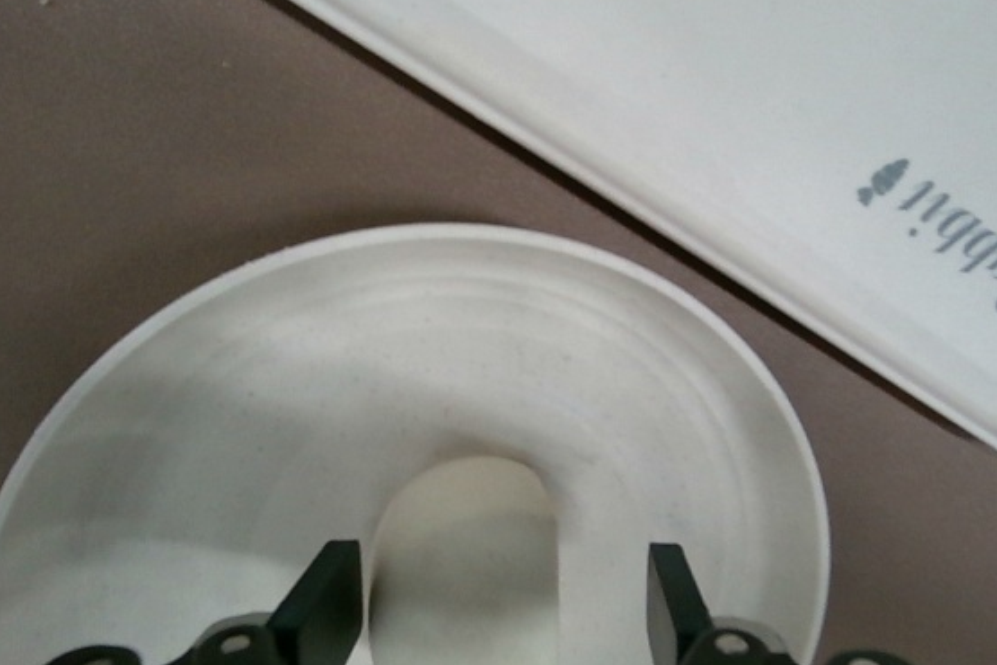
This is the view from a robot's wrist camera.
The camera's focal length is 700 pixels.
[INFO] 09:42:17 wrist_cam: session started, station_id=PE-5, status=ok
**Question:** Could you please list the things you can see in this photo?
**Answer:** There is a round off-white dish with a smooth, pale, rounded object in it, a white tray-like item with grey lettering, and two dark gripper fingers.

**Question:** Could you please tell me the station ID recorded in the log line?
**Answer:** PE-5

**Question:** Is the plate at pixel (327, 365) within a radius of 10 centimeters around the gripper fingertips? True or false?
**Answer:** True.

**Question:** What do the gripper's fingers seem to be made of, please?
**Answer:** Dark plastic, it seems

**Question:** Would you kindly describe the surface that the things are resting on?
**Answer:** They are resting on a plain, brownish surface.

